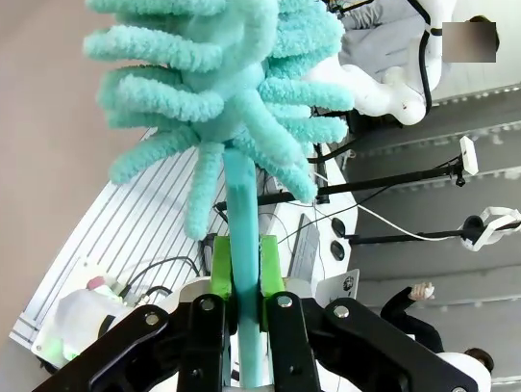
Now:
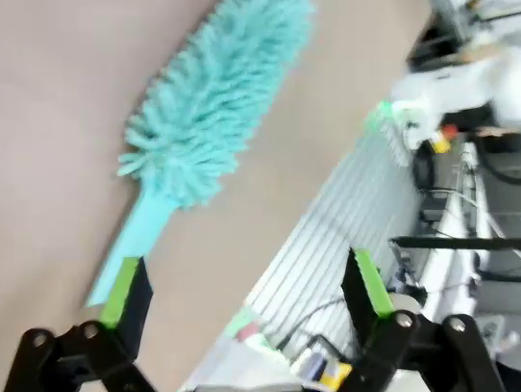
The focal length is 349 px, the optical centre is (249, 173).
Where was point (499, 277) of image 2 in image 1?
[369, 240]
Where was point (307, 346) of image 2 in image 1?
[145, 294]
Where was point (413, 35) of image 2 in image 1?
hidden
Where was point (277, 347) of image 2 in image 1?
[119, 294]
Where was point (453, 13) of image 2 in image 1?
hidden
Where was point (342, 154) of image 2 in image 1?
[138, 139]
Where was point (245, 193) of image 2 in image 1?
[56, 169]
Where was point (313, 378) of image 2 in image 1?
hidden
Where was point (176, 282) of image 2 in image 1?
[14, 227]
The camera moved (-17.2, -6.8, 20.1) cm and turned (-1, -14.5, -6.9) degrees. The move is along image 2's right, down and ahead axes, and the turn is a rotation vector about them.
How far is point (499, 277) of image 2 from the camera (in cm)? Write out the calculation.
In image 1: (369, 240)
Lens distortion: too large to triangulate
Depth by eye ≈ 115.4 cm
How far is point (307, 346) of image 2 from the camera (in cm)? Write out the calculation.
In image 1: (145, 294)
Lens distortion: too large to triangulate
Depth by eye ≈ 55.1 cm
